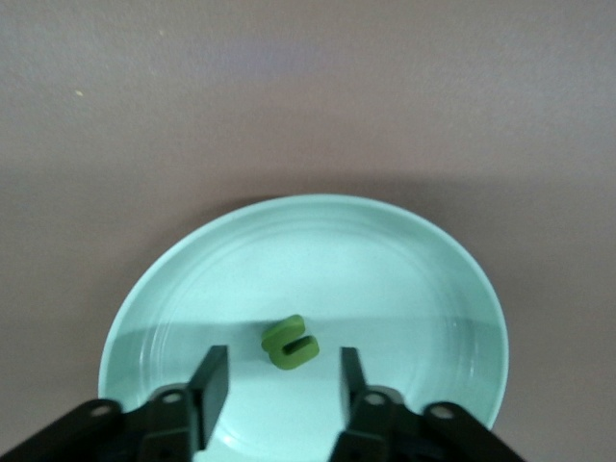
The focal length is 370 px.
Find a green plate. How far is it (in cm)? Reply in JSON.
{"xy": [381, 284], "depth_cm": 19.2}
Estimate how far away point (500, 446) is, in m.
0.094
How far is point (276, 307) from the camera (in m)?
0.189
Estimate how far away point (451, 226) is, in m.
0.195
